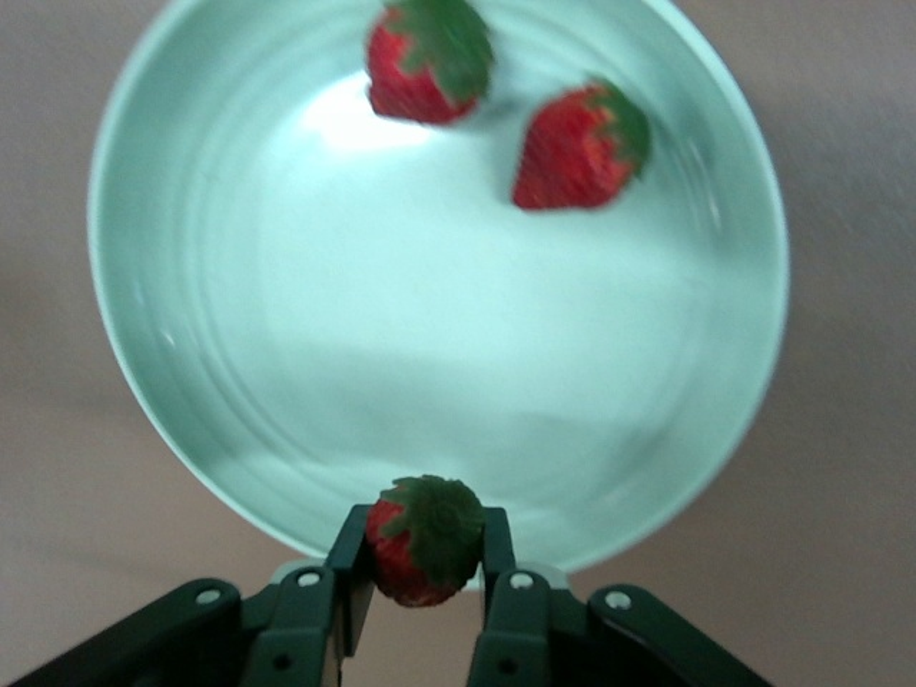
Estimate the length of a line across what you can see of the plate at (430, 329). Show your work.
True size ~ 19.5 cm
Edge pixels: (95, 286), (787, 286)
Size in the image = 787 - 95 = 692 px
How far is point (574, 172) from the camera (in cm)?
13.8
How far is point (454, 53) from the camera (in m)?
0.130
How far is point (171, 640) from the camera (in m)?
0.096
